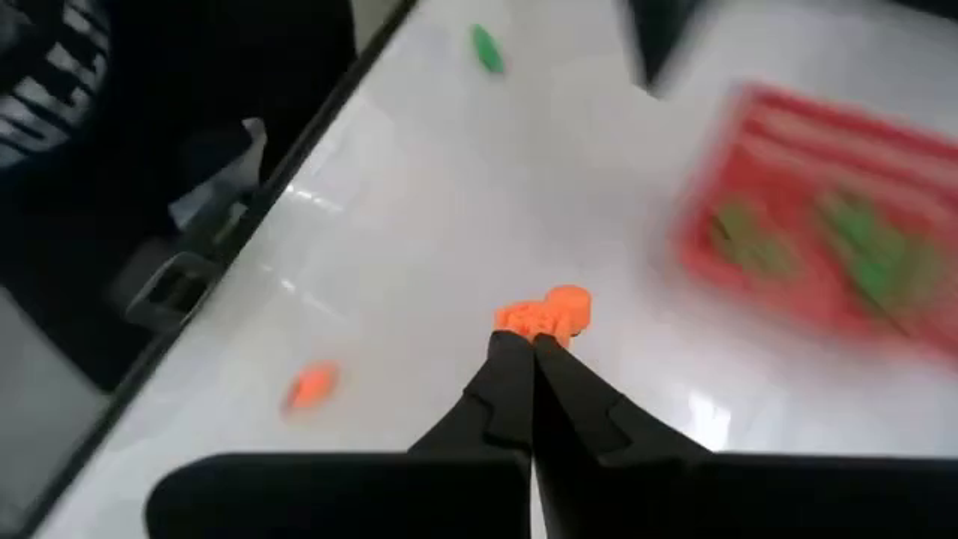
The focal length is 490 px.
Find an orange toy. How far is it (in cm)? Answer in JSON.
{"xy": [315, 384], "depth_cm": 31.9}
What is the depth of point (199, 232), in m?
0.334
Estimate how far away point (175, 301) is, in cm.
32.2
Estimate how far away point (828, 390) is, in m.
0.276
